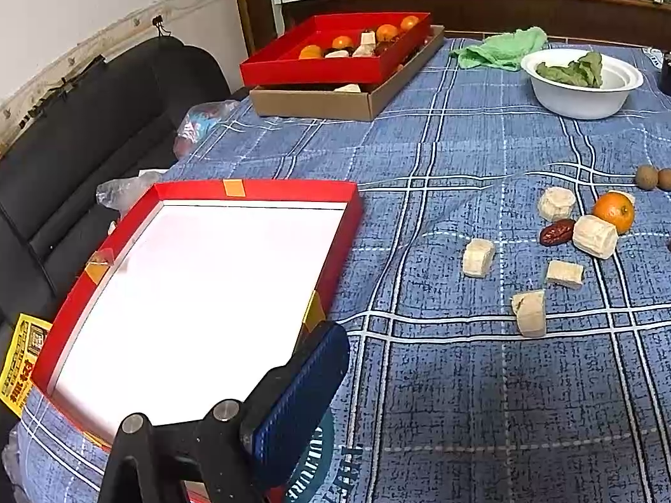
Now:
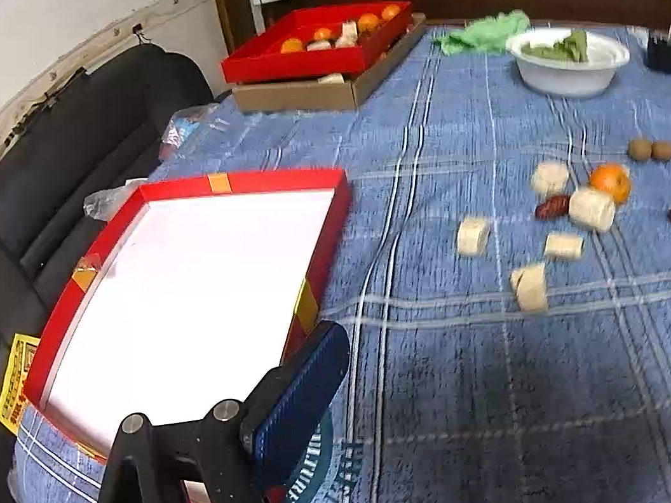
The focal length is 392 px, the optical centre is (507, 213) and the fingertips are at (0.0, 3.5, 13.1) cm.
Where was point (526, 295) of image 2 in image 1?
[526, 319]
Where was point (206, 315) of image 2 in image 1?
[216, 317]
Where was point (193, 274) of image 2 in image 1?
[204, 276]
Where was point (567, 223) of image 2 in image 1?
[570, 248]
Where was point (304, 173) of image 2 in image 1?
[317, 183]
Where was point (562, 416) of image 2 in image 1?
[552, 436]
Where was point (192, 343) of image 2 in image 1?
[200, 343]
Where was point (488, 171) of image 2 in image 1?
[497, 192]
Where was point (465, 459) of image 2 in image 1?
[457, 471]
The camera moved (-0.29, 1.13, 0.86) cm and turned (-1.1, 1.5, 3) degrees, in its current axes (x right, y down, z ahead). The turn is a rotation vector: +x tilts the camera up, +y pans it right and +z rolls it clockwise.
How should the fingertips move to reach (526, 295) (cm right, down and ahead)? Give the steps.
Match in image 1: (526, 319)
Lens distortion: too large to triangulate
Depth ≈ 21.3 cm
Right of the camera = (x − centre x) × depth ÷ focal length = (526 − 507) × 21.3 ÷ 392 = 1.0 cm
Down from the camera = (y − centre y) × depth ÷ focal length = (295 − 213) × 21.3 ÷ 392 = 4.5 cm
From the fingertips = (right, down, depth) − fingertips = (1.0, 4.5, 21.3) − (0.0, 3.5, 13.1) = (1.0, 1.0, 8.2) cm
Between the fingers? no
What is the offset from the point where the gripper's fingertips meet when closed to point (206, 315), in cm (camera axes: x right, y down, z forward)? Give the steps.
Match in image 1: (216, 317)
Lens distortion: too large to triangulate
Depth ≈ 20.5 cm
Right of the camera ≈ -20.8 cm
Down from the camera ≈ 7.0 cm
From the fingertips = (right, down, depth) − fingertips = (-20.8, 7.0, 20.5) − (0.0, 3.5, 13.1) = (-20.8, 3.5, 7.4) cm
Between the fingers? no
